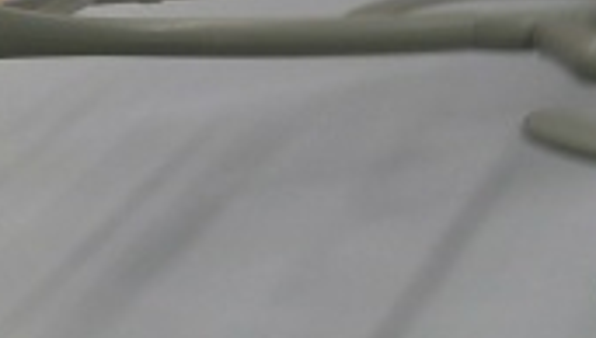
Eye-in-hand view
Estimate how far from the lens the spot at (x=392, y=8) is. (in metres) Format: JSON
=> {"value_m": 0.432}
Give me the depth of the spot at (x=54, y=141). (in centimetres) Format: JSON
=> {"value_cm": 38.7}
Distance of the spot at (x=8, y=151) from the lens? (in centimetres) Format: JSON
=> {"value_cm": 38.5}
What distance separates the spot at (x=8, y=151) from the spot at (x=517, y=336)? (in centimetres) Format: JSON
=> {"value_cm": 26.3}
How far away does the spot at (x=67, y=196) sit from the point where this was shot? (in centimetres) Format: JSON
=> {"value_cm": 35.7}
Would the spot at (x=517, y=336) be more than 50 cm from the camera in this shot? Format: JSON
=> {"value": false}
